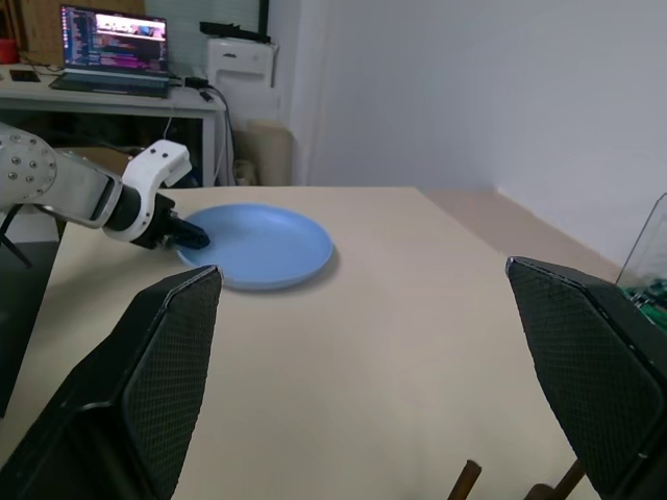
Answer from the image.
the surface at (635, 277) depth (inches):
22.8
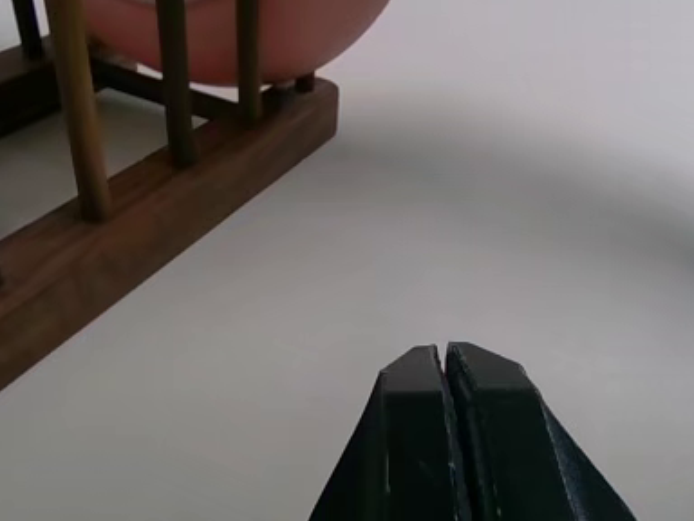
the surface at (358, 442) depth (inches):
2.9
